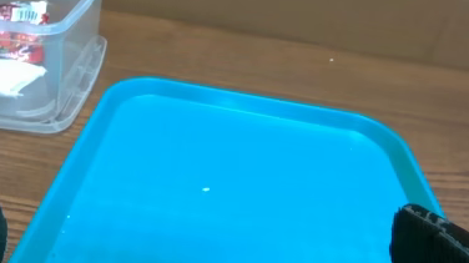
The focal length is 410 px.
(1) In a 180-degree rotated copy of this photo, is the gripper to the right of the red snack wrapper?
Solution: no
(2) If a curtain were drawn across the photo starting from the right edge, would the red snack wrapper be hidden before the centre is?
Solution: no
